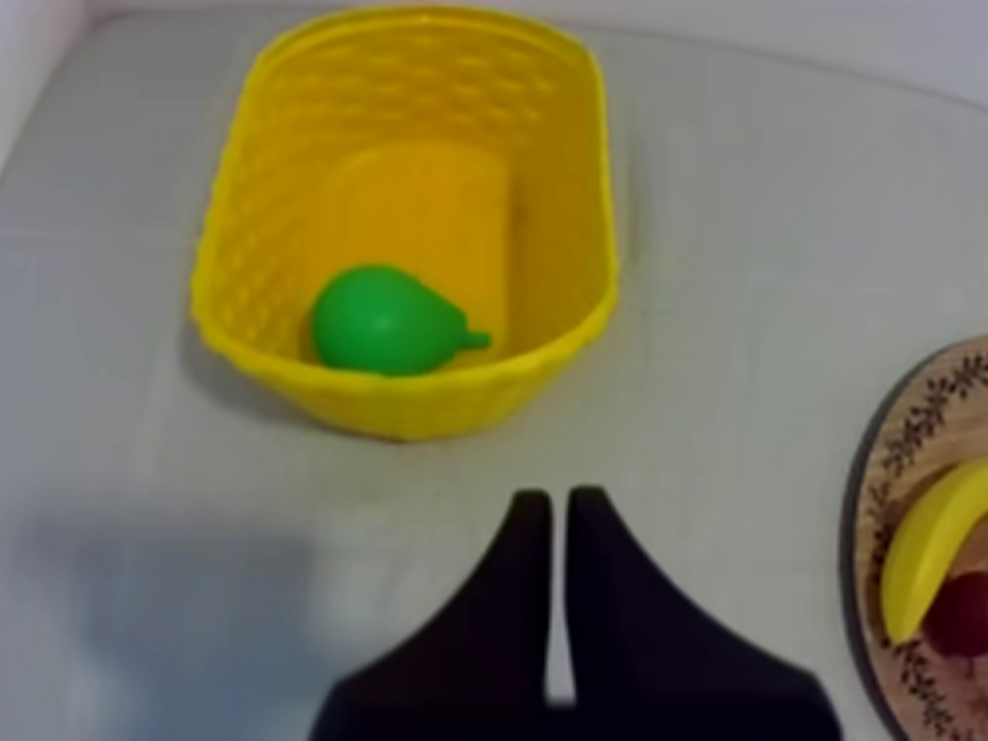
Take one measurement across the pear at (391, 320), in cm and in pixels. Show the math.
Actual span ≈ 8.9 cm
Opposite edges: (310, 320), (468, 320)
Span in the image = 468 - 310 = 158 px
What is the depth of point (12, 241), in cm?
44.9
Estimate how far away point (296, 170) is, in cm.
43.2
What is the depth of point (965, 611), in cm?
37.0
